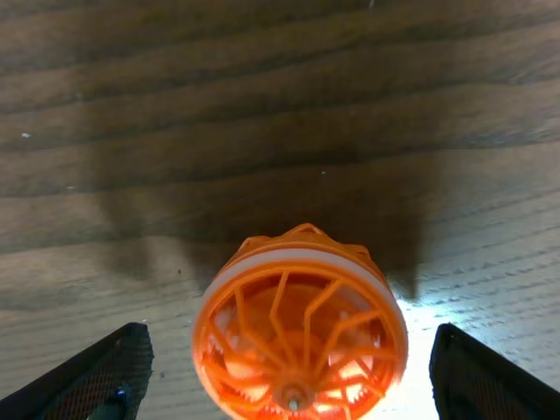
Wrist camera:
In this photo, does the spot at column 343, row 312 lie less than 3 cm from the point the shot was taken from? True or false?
false
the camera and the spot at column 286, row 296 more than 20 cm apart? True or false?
false
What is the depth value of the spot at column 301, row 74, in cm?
9.2
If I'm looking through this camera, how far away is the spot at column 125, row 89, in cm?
9.6
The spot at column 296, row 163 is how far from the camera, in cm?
9.8
